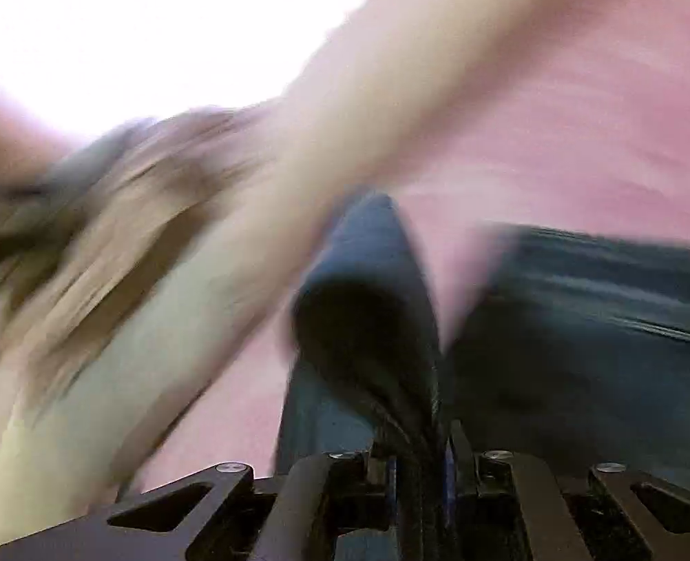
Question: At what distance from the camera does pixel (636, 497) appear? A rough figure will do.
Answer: about 7 centimeters

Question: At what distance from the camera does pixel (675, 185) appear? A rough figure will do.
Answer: about 24 centimeters

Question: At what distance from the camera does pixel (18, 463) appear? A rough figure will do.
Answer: about 86 centimeters

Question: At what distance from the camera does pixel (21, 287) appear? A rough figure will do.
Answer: about 80 centimeters

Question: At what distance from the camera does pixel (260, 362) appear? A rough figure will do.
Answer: about 60 centimeters

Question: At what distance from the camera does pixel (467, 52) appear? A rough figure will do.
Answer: about 50 centimeters

